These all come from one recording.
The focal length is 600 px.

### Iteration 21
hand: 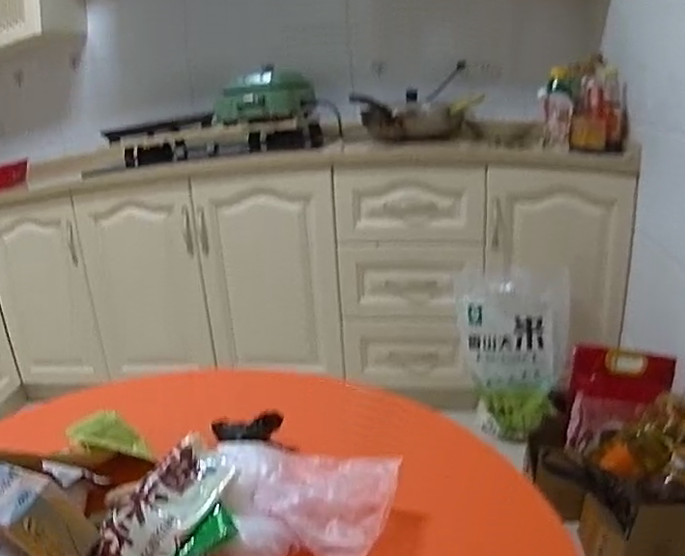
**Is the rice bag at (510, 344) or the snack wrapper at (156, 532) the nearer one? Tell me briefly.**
The snack wrapper is nearer the lens.


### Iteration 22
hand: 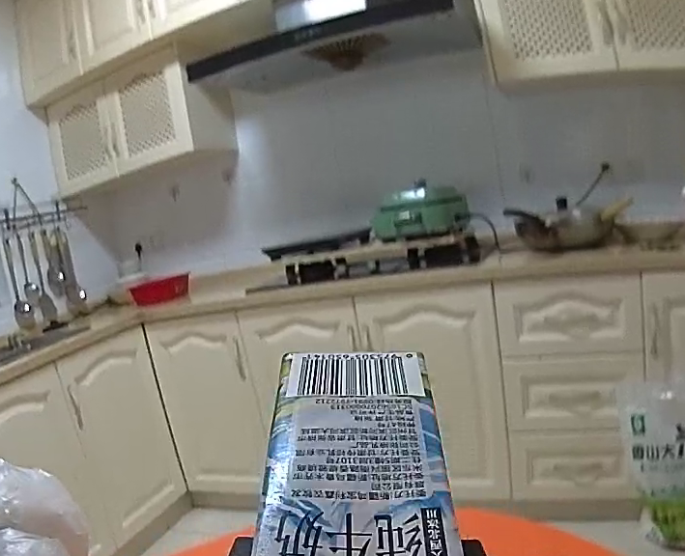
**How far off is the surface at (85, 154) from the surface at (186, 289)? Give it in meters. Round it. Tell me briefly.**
It's about 0.7 m.

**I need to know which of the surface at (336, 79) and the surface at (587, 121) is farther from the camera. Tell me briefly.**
The surface at (336, 79) lies farther out.

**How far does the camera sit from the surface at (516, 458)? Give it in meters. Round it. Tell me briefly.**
Close to 1.6 m.

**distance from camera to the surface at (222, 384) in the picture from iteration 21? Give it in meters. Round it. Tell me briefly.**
0.5 m from the camera.

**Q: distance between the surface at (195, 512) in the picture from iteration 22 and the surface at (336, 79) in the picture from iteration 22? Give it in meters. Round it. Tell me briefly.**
I get 1.7 m.

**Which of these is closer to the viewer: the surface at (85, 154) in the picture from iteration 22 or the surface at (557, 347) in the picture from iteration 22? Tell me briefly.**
The surface at (557, 347) in the picture from iteration 22 is the nearer one.

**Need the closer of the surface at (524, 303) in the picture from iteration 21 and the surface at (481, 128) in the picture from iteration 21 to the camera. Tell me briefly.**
Should be the surface at (524, 303) in the picture from iteration 21.

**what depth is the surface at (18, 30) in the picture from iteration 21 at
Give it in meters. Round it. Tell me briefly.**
Looks like 1.8 m.

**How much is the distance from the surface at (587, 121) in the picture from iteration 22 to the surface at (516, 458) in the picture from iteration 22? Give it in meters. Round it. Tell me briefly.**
approx 1.2 m

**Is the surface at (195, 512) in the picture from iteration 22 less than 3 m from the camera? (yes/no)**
Yes.

